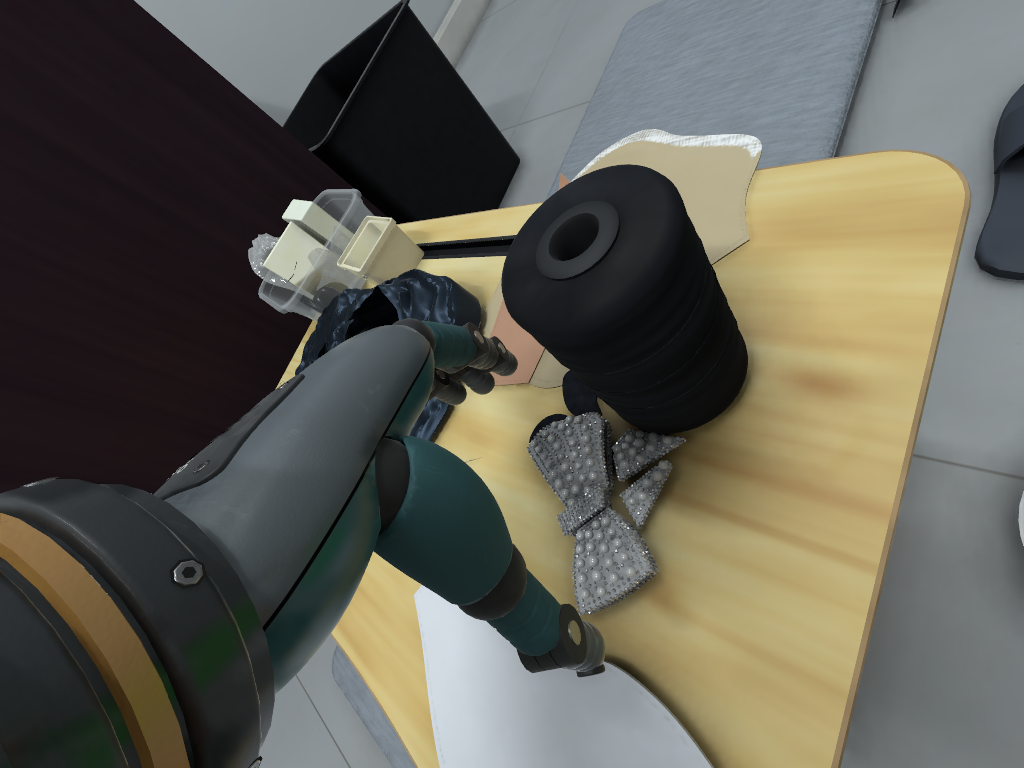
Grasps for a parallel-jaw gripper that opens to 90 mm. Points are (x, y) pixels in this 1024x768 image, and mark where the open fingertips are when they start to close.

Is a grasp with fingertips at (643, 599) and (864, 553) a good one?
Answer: No

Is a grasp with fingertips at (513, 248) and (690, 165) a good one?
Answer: No

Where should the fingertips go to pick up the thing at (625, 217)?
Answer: [[523, 354], [738, 254]]

